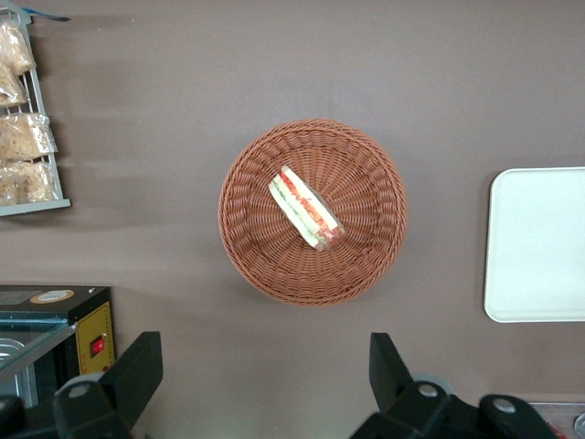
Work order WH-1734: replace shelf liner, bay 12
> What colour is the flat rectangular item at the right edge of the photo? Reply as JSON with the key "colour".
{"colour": "white"}
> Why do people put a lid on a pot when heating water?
To make it boil faster
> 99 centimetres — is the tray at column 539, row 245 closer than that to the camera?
Yes
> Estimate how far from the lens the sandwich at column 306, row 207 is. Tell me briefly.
Approximately 50.1 centimetres.
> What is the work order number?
WH-1734
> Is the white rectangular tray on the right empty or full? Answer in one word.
Empty
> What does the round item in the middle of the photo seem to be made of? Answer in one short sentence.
It seems to be made of woven wicker.
